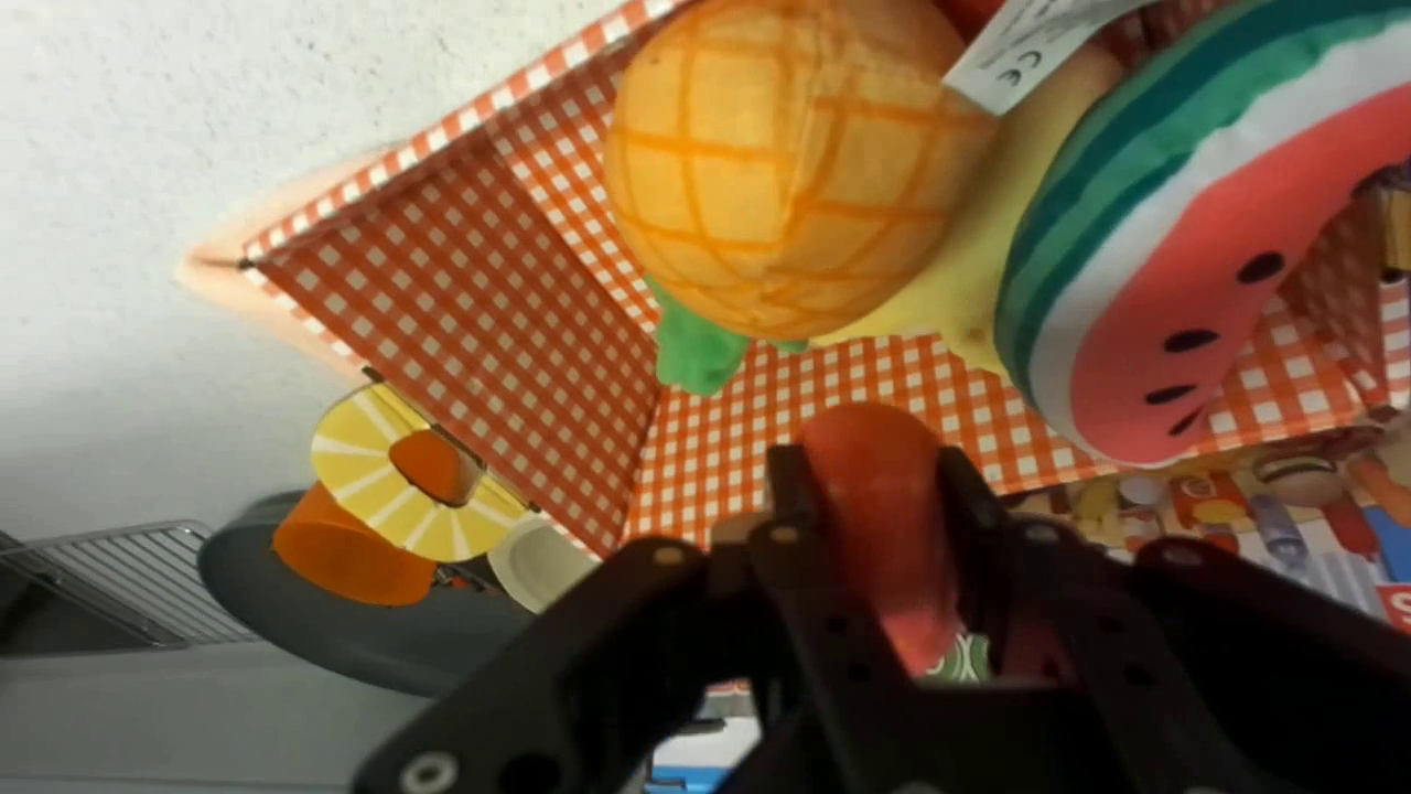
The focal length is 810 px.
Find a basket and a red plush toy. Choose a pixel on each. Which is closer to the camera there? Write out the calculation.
Basket: pixel (462, 320), depth ≈ 28.8 cm
Red plush toy: pixel (876, 473), depth ≈ 15.3 cm
Comparison: 15.3 < 28.8
Closer to the camera: red plush toy
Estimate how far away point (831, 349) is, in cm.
31.8
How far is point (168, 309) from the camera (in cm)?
41.0
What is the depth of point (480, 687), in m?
0.094
